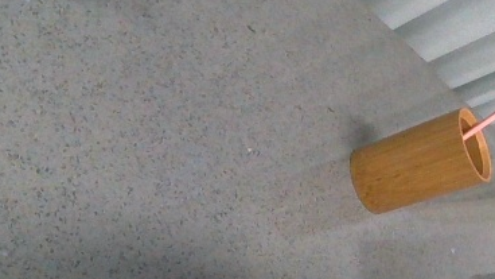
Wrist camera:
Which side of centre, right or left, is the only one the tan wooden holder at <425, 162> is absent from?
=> left
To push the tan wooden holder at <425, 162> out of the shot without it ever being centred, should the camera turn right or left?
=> left
